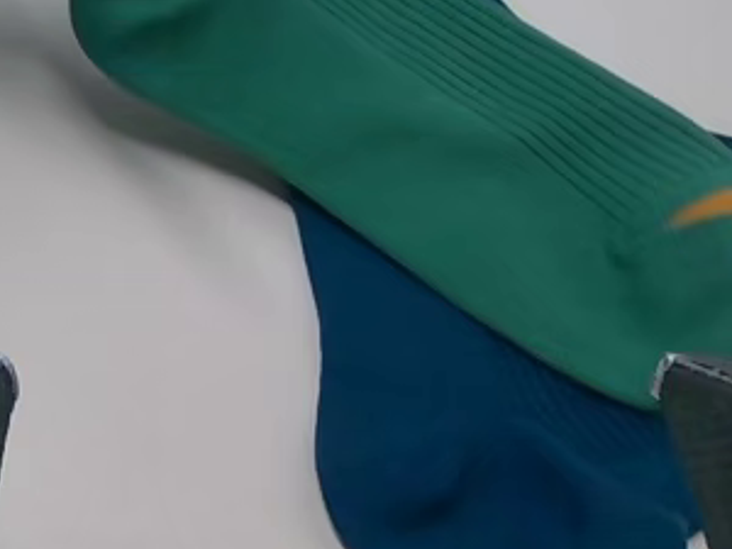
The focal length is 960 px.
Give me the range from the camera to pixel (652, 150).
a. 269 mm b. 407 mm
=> a
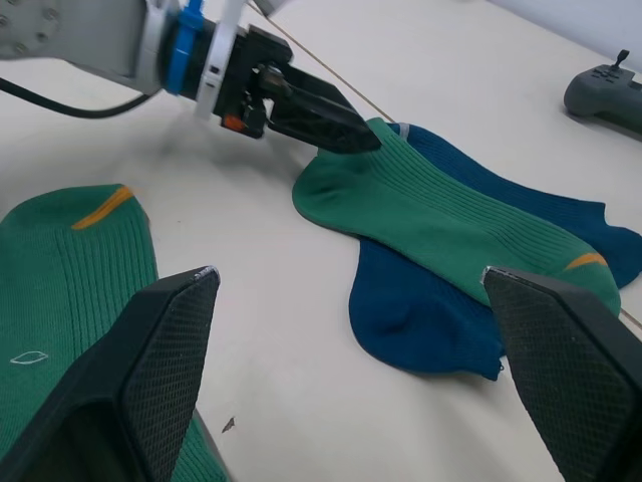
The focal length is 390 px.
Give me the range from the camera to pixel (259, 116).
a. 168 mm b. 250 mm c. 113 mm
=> b
